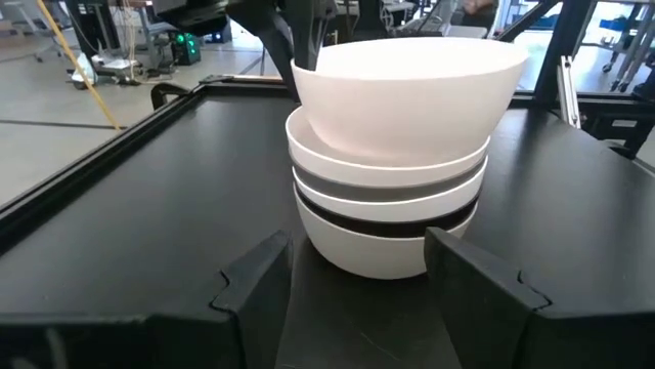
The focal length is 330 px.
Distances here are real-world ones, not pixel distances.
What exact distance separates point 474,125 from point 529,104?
0.634 meters

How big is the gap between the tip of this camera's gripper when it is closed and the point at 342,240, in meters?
0.134

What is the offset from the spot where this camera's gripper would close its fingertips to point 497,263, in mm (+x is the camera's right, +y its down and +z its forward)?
(29, -1, -32)

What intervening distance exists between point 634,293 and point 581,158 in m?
0.279

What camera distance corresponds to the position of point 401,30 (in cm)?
107.6

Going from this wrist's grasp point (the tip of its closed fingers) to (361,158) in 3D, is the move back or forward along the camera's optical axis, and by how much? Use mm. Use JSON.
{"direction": "forward", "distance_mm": 97}

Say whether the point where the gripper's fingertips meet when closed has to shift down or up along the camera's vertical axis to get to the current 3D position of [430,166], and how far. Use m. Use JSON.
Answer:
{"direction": "up", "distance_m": 0.031}

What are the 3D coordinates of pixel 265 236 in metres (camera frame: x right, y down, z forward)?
(-0.063, 0.048, 0.326)

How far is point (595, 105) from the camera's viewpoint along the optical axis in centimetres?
68.8

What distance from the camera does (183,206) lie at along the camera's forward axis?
1.200ft

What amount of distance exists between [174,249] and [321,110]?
20.5 cm

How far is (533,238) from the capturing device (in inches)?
13.01

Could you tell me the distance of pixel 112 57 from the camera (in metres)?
4.574

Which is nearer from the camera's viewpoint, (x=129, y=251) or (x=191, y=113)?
(x=129, y=251)

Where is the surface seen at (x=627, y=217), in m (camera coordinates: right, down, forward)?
(0.329, 0.033, 0.361)

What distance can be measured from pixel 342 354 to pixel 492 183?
0.305 meters

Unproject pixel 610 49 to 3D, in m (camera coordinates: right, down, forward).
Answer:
(3.862, -1.898, 4.512)

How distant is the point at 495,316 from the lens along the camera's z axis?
0.225ft

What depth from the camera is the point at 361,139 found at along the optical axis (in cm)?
19.4

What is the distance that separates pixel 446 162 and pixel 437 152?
11 mm

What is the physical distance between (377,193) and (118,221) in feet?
0.929

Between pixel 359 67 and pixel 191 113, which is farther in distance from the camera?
pixel 191 113

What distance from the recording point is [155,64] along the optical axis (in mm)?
4708

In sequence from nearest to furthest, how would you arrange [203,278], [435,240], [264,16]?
[435,240], [264,16], [203,278]

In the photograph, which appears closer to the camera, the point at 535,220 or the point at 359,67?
the point at 359,67

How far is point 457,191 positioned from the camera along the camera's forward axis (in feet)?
0.701

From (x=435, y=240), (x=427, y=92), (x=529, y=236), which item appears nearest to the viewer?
(x=435, y=240)
